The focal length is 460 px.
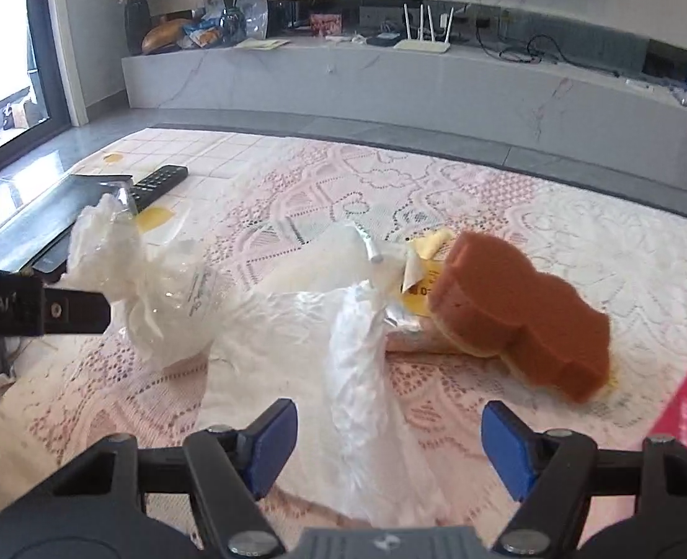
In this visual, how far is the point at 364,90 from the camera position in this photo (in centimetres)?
167.9

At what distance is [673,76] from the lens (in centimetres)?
130.4

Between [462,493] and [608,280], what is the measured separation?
230 mm

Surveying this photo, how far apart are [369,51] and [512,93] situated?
1.786 ft

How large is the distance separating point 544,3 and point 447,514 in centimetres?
178.4

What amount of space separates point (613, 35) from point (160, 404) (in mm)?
1823

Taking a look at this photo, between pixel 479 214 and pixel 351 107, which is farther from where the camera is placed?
pixel 351 107

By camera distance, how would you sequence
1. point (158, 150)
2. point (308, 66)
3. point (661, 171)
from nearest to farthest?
point (158, 150) → point (661, 171) → point (308, 66)

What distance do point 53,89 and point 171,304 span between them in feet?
8.661

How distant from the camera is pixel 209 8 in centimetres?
192.3

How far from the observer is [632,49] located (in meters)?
1.331

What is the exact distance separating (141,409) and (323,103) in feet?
5.614

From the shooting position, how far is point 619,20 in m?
1.286

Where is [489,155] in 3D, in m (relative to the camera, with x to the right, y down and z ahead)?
(0.491, -0.429, 1.498)

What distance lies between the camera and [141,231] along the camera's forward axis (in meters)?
0.448

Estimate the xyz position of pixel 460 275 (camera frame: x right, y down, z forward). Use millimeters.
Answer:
(64, -2, 250)

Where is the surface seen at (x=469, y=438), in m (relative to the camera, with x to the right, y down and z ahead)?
(0.070, 0.089, 0.243)

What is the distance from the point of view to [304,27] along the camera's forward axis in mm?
1896

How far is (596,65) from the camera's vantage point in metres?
1.442

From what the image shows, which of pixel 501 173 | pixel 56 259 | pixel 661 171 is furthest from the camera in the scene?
pixel 661 171

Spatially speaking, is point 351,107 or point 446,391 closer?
point 446,391

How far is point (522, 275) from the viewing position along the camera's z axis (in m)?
0.266

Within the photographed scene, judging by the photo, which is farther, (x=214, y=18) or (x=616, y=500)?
(x=214, y=18)
